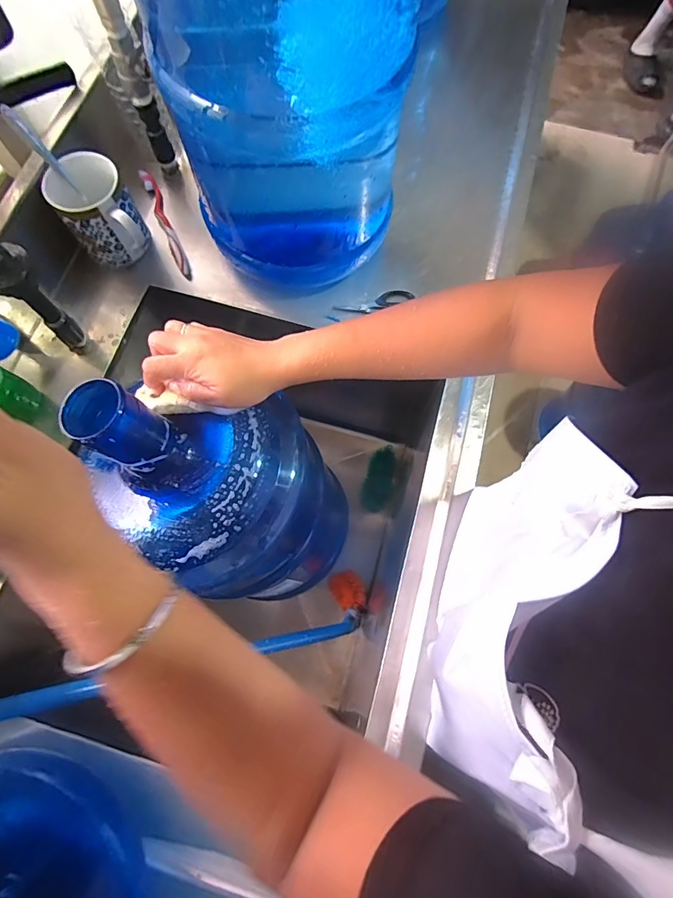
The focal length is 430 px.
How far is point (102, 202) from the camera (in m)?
0.51
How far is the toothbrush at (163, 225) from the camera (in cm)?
60.2
